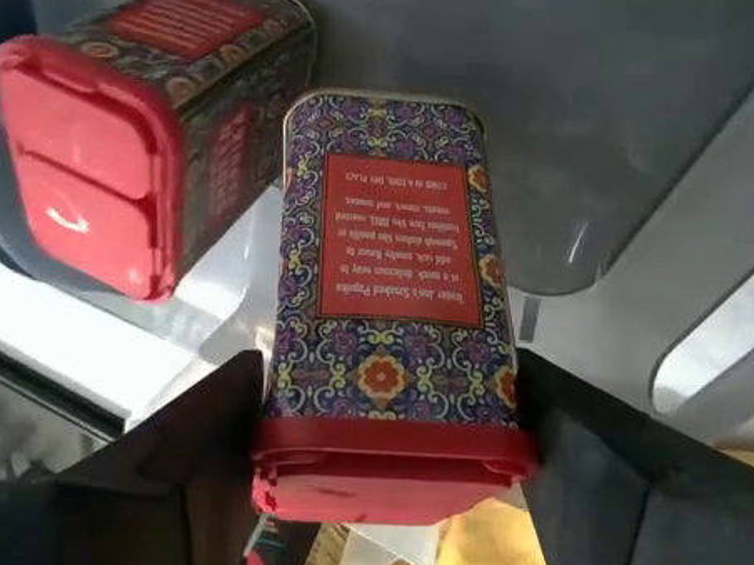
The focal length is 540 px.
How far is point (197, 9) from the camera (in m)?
0.143
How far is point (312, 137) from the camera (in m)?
0.112
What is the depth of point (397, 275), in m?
0.097
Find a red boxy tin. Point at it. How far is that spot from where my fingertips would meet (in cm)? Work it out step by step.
Where the fingertips would meet: pixel (386, 379), depth ≈ 11.0 cm
Red boxy tin: pixel (392, 444), depth ≈ 8.2 cm
Ahead = object depth - fingertip depth = 8.2 - 11.0 = -2.8 cm
Right of the fingertips ≈ -0.1 cm
Down from the fingertips ≈ 0.5 cm
Distance = sqrt(ahead^2 + right^2 + down^2) = sqrt((-2.8)^2 + (-0.1)^2 + 0.5^2) = 2.8 cm
